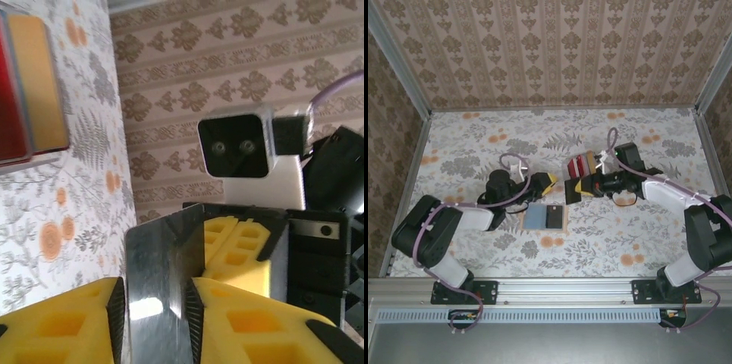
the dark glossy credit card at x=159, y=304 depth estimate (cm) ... 10.5
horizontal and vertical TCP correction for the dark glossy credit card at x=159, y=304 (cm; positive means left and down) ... -0.1, 1.3
